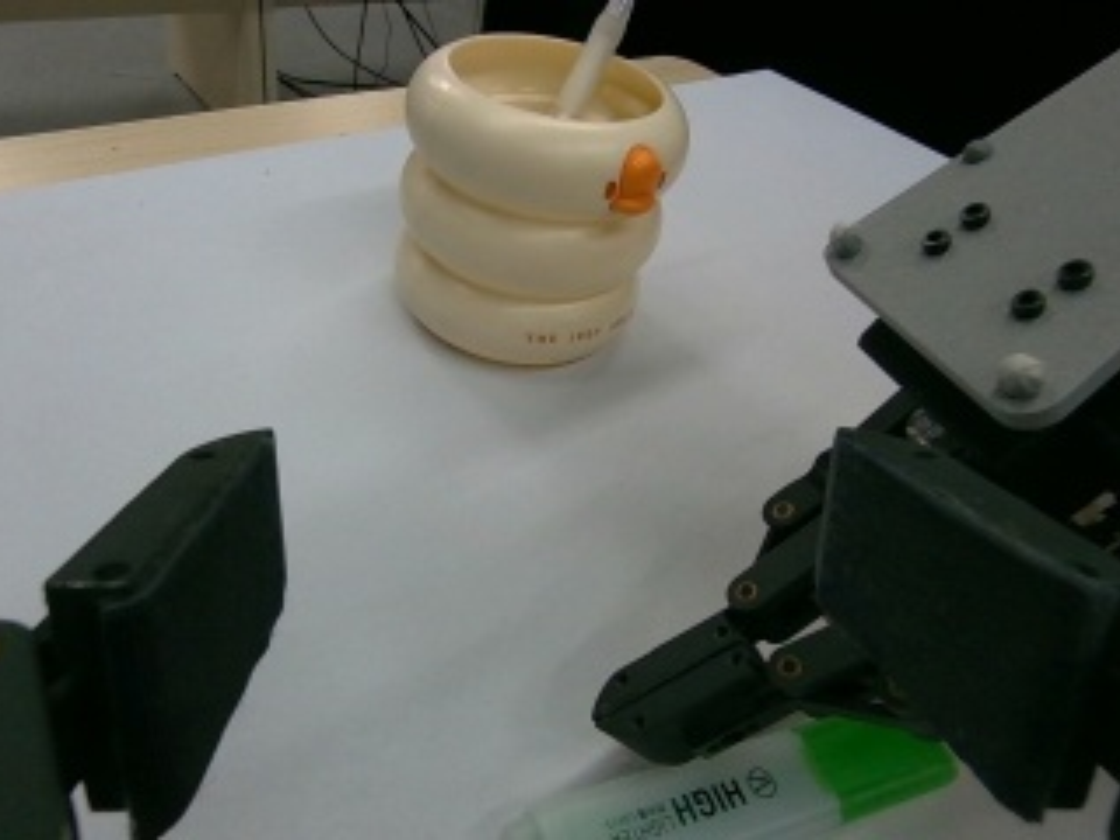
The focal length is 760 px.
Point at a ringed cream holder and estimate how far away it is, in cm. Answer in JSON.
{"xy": [533, 187], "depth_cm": 24.5}
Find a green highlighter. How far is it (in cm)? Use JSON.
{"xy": [810, 778], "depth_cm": 18.9}
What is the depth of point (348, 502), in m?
0.245
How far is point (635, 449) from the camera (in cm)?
28.3
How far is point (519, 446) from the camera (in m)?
0.275
